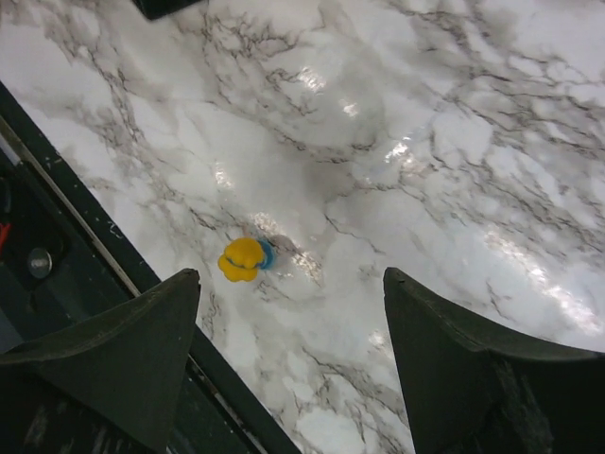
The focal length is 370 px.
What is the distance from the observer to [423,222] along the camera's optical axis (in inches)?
10.59

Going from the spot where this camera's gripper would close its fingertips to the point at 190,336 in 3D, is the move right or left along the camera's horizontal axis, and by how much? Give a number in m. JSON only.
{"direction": "left", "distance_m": 0.037}

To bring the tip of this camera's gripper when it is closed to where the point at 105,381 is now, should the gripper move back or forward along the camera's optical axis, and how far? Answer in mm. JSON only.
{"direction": "back", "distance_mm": 70}

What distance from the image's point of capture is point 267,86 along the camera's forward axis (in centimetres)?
30.2

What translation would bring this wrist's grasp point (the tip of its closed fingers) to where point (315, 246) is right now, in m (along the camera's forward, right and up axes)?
(0.143, 0.014, 0.006)

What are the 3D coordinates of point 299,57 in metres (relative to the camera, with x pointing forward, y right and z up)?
(0.294, -0.005, 0.136)

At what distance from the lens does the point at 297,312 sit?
29.7 centimetres

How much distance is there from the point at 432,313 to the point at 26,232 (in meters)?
0.414

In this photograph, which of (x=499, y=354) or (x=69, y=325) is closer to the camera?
(x=499, y=354)

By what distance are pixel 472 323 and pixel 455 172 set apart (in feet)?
0.644

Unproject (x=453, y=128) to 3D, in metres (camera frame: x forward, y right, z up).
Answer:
(0.262, 0.105, 0.072)

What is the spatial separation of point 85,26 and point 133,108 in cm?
10.1

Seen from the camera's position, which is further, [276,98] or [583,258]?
[276,98]

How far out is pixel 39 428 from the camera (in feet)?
0.204

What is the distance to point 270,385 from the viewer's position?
0.304 meters

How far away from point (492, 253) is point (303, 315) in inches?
5.74

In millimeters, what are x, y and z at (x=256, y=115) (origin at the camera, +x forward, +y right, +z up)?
(304, -40, 93)

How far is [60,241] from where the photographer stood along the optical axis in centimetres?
35.8

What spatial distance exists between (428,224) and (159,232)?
0.230 metres

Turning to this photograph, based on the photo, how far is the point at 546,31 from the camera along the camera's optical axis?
24.5 cm

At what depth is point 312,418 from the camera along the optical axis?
0.295 m

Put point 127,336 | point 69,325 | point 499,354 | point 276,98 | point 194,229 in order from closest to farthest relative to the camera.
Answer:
point 499,354 → point 127,336 → point 276,98 → point 194,229 → point 69,325

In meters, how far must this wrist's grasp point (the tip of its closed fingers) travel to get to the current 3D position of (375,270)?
0.143

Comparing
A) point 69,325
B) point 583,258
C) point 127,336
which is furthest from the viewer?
point 69,325

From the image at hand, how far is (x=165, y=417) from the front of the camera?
11.3cm

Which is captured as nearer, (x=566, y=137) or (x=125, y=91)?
(x=566, y=137)

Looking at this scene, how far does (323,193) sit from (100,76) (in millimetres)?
247
